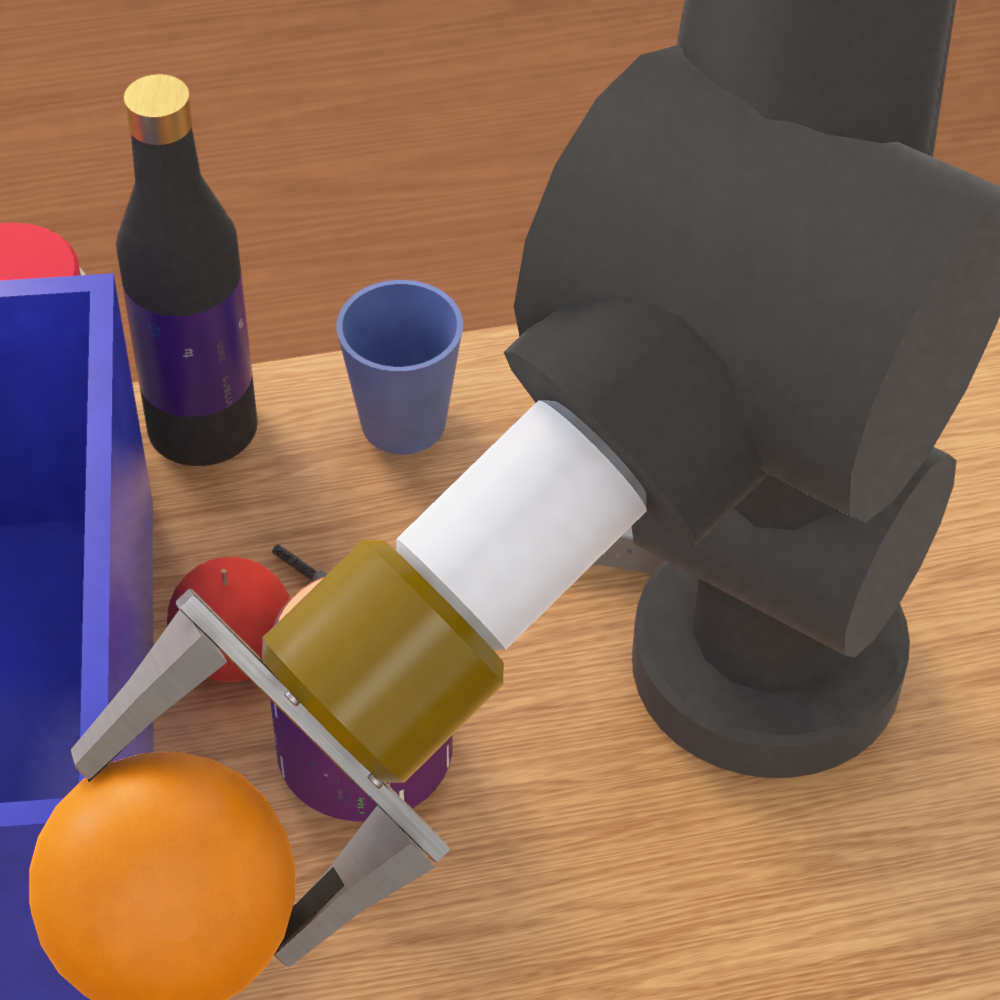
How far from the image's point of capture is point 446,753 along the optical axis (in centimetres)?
108.8

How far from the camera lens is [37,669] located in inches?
44.87

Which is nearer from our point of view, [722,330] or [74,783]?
[722,330]

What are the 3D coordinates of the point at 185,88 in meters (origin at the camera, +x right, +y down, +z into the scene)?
(-0.147, -0.192, 1.073)

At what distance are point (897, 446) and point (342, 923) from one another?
0.684 ft

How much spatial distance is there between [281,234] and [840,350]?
198.8 cm

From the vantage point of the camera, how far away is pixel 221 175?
2.614 m

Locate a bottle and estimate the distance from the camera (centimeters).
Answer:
(183, 288), 112.6 centimeters

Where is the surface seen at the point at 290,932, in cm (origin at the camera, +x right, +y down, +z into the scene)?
(-6.0, 12.4, 65.6)

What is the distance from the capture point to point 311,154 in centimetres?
263.8

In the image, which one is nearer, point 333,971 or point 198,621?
point 198,621

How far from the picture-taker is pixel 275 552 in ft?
3.885

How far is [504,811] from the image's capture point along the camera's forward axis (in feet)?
3.585

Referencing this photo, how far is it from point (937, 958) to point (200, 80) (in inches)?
74.79

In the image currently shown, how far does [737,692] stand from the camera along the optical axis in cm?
109.5

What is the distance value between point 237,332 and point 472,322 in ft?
4.280

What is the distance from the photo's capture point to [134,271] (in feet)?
3.694

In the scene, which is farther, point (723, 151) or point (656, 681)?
point (656, 681)
